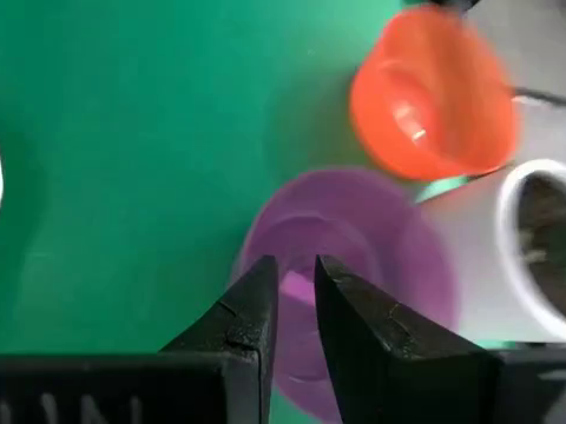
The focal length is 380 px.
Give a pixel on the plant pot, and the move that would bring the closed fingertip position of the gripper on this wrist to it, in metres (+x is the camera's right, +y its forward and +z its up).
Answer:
(553,249), offset (0.125, 0.081, 0.001)

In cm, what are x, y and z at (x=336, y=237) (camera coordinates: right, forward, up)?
(3.1, 22.5, -1.5)

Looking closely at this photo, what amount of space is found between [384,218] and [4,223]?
7.48 inches

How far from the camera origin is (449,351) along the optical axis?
0.195ft

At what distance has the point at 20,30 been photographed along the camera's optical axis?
18.1cm

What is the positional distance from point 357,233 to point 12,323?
17.6cm

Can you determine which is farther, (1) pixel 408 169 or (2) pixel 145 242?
(1) pixel 408 169

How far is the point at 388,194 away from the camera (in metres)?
0.221

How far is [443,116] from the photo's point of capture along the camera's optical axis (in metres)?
0.288

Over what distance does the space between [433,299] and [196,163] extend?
14.8 cm

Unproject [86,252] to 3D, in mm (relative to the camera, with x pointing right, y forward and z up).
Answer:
(-88, 169, -18)

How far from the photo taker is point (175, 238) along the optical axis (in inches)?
7.41

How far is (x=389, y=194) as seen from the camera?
22.1cm

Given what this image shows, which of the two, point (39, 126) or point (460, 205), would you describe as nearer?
point (39, 126)

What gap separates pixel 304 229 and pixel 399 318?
0.481 feet

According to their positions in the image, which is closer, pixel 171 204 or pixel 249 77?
pixel 171 204

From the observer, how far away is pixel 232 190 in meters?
0.209

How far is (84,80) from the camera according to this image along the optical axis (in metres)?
0.189
